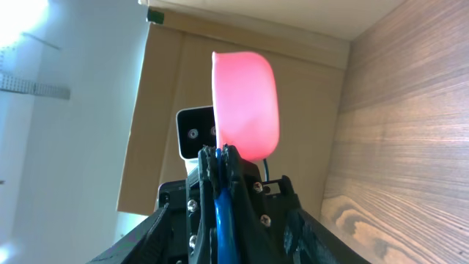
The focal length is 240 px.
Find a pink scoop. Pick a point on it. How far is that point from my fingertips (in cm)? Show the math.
Where the fingertips would meet: at (231, 218), depth ≈ 9.5 cm
Pink scoop: at (243, 81), depth ≈ 12.8 cm
Forward = object depth − fingertip depth = 12.8 − 9.5 = 3.3 cm
Right of the fingertips ≈ 0.6 cm
Down from the fingertips ≈ -6.2 cm
Total distance = √(forward² + right² + down²) = √(3.3² + 0.6² + (-6.2)²) = 7.0 cm
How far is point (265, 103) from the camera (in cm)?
12.3
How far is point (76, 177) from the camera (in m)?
2.197
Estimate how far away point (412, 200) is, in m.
0.488
